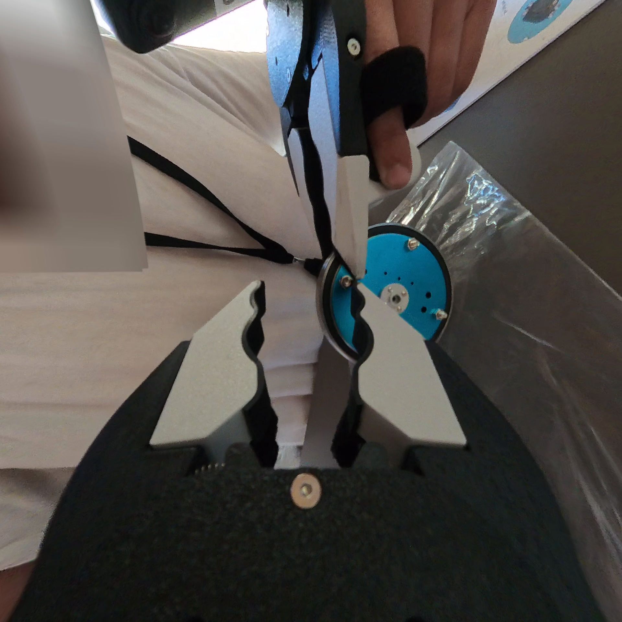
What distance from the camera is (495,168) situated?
0.178 meters

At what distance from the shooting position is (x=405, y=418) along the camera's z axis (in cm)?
6.7

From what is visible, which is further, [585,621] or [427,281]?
[427,281]

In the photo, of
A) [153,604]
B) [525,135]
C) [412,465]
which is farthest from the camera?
[525,135]

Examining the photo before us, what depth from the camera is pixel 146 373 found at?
0.767 ft

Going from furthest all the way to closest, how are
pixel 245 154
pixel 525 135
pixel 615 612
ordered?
pixel 245 154 > pixel 525 135 > pixel 615 612

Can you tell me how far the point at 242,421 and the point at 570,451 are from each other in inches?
5.92

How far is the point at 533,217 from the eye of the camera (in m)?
0.153

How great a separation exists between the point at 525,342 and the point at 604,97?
136mm

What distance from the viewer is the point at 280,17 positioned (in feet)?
0.436

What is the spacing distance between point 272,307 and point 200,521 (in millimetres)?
247

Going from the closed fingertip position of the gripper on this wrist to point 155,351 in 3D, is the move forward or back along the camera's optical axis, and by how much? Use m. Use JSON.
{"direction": "forward", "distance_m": 0.086}

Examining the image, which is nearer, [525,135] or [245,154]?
[525,135]

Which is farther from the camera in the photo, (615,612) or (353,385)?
(615,612)

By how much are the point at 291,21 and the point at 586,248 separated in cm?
18.1

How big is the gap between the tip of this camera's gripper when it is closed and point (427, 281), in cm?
7.9

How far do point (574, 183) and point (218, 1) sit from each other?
20.9cm

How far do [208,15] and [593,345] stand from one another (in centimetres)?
25.1

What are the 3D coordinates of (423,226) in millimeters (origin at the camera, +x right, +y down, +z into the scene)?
(94, -71, 219)

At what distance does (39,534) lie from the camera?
197 millimetres

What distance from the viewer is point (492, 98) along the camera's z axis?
19.3 centimetres

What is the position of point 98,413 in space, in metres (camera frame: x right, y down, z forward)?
(-0.177, 0.086, 0.218)

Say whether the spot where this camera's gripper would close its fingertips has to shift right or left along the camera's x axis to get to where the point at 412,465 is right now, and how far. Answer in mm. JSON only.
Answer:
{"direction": "right", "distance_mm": 25}

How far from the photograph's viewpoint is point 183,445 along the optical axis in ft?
0.202

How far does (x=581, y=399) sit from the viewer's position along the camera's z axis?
4.74 inches

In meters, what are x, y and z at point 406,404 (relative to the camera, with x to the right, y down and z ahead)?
(0.026, 0.025, 0.070)

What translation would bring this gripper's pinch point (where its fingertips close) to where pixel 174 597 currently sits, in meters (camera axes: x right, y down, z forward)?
(-0.019, 0.057, -0.114)
